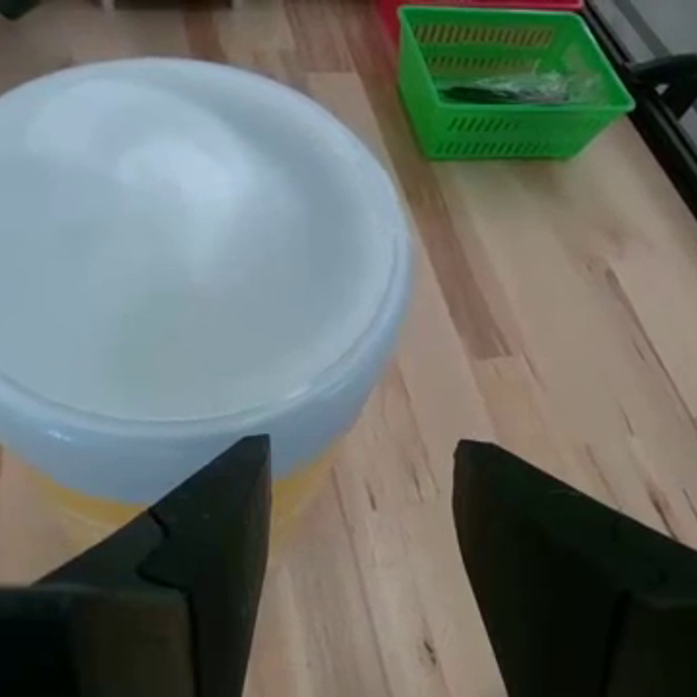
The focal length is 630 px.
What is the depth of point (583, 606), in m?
0.07
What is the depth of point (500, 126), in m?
0.44
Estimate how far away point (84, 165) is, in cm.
13.5
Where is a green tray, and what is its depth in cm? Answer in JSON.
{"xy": [463, 45], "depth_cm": 50.1}
